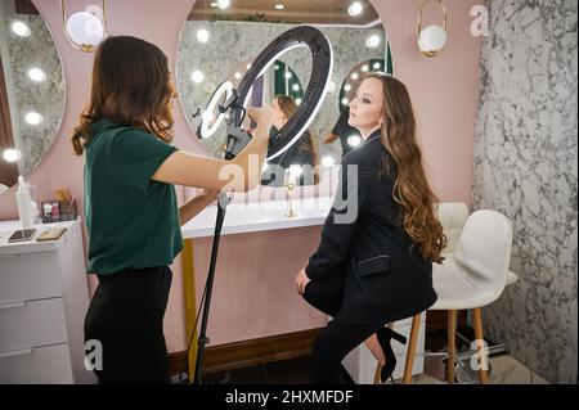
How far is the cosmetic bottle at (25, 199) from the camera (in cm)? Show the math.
Edge pixels: (21, 175), (28, 228)
Real span across the line of sight ≈ 18.2 cm
Apparent span = √((28 - 21)² + (228 - 175)²) = 53 px
Focal length ≈ 410 px
Distance = focal length × real span / apparent span = 410 × 18.2 / 53 = 140.8 cm
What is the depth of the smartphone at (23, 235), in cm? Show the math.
Edge pixels: (9, 237), (35, 233)
Real span across the line of sight ≈ 8.3 cm
Apparent span = √((35 - 9)² + (237 - 233)²) = 26 px
Distance = focal length × real span / apparent span = 410 × 8.3 / 26 = 130.9 cm
